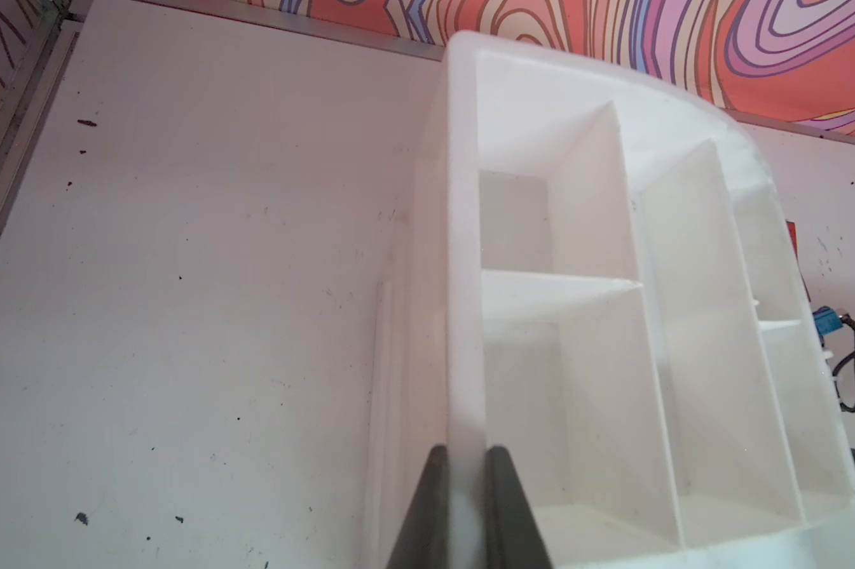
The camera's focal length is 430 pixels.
1. What's the fingertip-to-target distance if the target is the white organizer seen at (580,290)? Use centimetres. A rough figure will do. Just the number.
8
